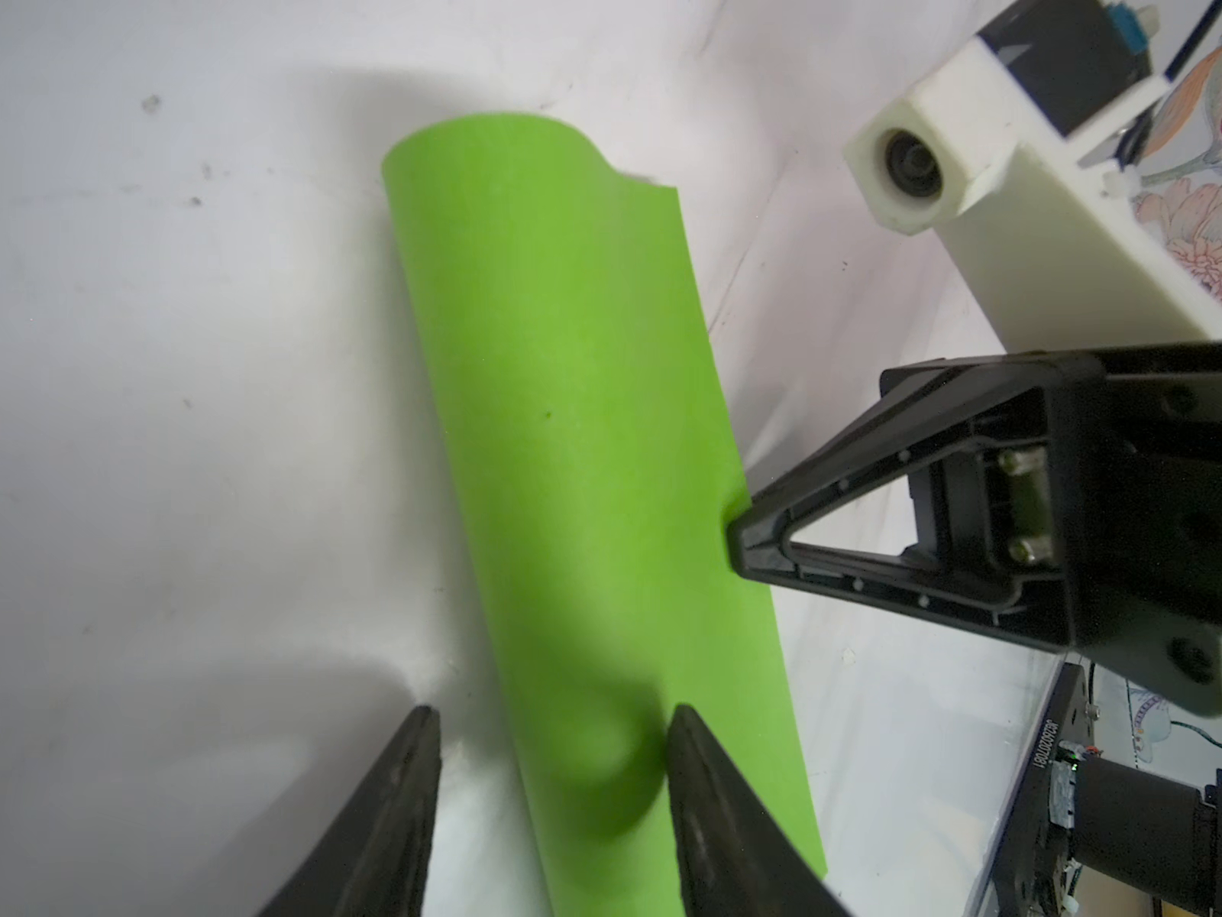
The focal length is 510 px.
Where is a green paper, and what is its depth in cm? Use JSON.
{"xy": [589, 444], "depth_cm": 9.3}
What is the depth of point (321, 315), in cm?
9.1
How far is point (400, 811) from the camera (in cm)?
7.2
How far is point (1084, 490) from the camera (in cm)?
11.9
